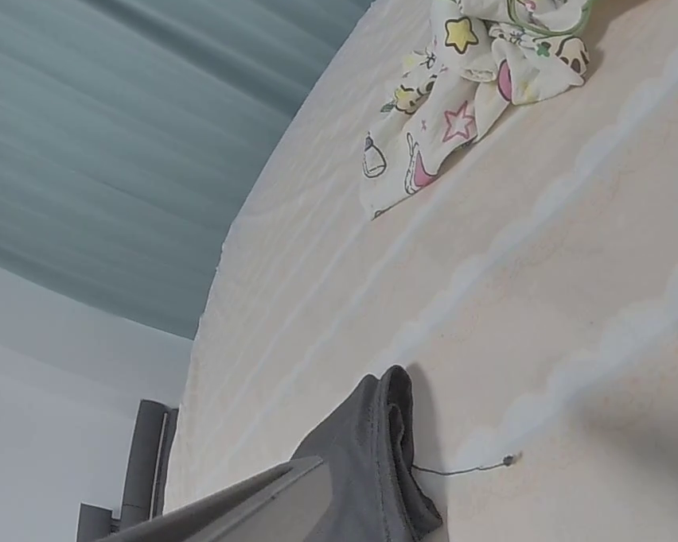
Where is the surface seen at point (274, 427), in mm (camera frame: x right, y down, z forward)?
(-67, 148, 406)

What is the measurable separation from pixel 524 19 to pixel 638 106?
90mm

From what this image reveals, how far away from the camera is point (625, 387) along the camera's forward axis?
10.5 cm

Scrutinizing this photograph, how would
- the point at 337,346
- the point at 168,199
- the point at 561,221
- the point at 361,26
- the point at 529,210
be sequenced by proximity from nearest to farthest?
the point at 561,221 → the point at 529,210 → the point at 337,346 → the point at 361,26 → the point at 168,199

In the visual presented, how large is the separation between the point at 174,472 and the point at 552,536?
3.581 feet

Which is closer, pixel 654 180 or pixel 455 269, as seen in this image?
pixel 654 180

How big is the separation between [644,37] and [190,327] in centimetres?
280.1

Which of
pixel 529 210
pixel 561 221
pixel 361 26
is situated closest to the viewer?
pixel 561 221

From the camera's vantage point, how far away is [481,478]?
5.93 inches

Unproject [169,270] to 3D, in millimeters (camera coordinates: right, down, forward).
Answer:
(-931, 1, 2352)

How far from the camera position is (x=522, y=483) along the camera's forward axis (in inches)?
5.18

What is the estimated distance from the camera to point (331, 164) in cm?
56.1

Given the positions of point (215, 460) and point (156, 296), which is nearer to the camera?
point (215, 460)

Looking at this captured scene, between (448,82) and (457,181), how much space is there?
0.061m

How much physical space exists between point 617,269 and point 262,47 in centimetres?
163.3

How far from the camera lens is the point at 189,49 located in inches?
58.99

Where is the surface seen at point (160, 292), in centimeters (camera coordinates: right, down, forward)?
(-103.6, 12.0, 246.8)

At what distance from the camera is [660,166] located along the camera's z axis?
0.115 meters

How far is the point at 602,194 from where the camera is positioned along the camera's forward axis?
0.451 feet

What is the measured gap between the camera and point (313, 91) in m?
1.166

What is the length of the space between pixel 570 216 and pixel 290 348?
0.334 metres

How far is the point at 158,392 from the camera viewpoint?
247.0 centimetres

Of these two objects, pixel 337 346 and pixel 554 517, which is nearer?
pixel 554 517
